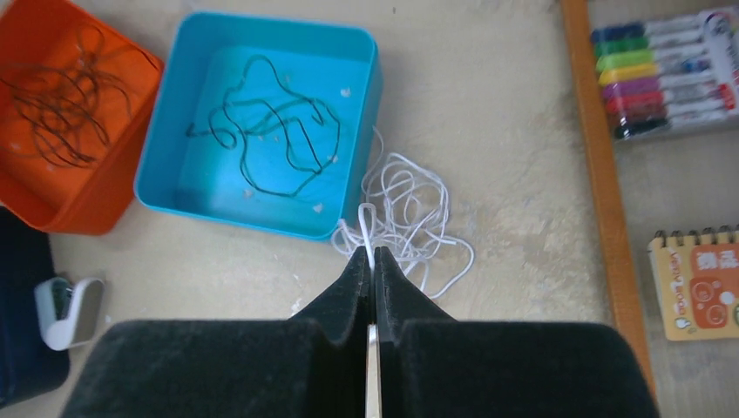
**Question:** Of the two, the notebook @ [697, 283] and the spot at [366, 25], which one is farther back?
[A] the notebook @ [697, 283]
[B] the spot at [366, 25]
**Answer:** B

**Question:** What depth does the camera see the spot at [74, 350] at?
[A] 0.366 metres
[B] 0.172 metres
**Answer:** A

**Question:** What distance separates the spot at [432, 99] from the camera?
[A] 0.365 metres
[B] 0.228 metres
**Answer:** A

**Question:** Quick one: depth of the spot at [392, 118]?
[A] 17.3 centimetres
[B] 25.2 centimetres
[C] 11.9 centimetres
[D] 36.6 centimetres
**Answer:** D

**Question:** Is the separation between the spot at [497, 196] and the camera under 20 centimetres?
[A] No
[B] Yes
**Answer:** A

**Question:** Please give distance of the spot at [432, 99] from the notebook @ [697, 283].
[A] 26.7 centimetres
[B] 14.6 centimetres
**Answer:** A

